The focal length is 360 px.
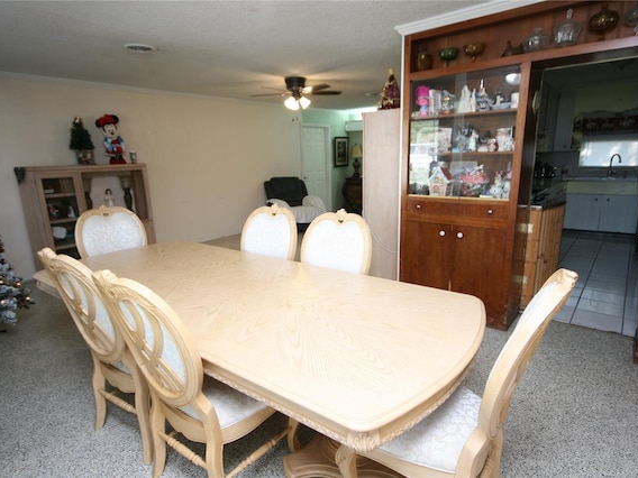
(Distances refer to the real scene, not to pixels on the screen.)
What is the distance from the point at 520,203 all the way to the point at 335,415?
7.79ft

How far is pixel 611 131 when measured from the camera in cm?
535

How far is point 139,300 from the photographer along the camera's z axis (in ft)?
3.47

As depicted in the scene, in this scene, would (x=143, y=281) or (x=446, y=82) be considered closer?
(x=143, y=281)

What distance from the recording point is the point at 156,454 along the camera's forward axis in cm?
149

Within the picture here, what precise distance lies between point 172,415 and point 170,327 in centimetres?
52

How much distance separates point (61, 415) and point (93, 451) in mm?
414

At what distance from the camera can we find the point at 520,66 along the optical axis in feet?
7.80

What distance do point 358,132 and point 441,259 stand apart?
6297 mm

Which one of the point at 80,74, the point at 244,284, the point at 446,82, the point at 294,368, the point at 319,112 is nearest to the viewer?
the point at 294,368

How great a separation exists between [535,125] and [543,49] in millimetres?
515

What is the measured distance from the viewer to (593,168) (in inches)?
220

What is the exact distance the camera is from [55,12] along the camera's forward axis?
222 centimetres

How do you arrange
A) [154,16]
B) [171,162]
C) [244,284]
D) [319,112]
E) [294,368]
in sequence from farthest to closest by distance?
[319,112] > [171,162] > [154,16] > [244,284] > [294,368]

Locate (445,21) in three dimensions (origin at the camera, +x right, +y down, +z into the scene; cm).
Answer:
(90, -154, 255)

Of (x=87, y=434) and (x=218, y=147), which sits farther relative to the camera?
(x=218, y=147)

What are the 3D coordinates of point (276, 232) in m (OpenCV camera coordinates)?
(-0.28, -0.04, 2.42)

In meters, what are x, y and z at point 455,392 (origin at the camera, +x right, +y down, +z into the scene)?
(0.49, 0.55, 1.30)

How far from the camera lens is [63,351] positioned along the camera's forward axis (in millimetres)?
2588

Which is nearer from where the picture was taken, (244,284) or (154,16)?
(244,284)

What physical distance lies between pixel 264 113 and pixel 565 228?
212 inches

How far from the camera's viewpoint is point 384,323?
1.29m

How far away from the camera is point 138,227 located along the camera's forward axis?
109 inches
